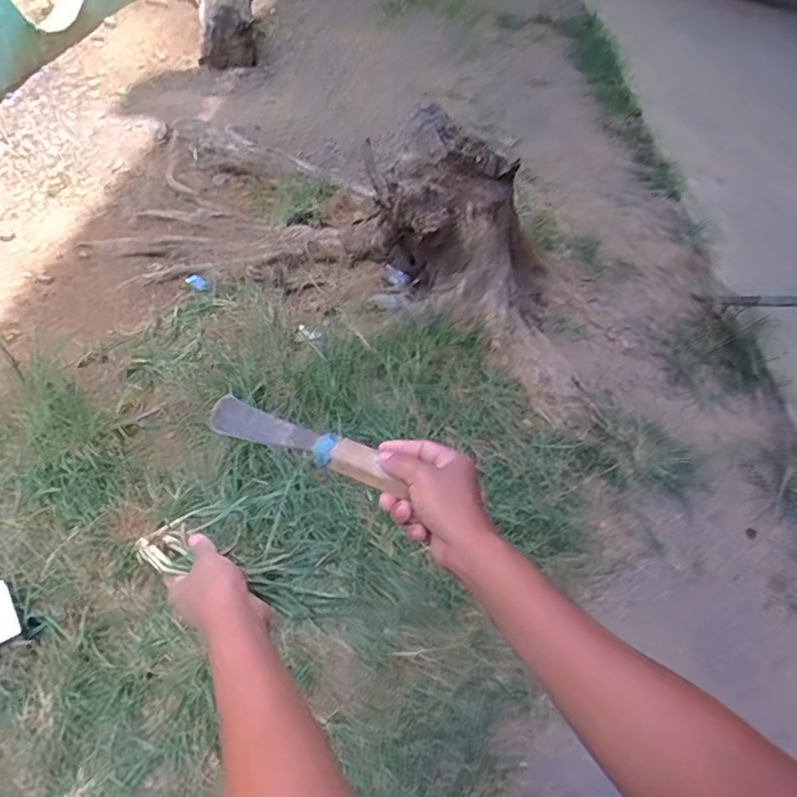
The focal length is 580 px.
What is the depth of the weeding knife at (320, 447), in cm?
55.1
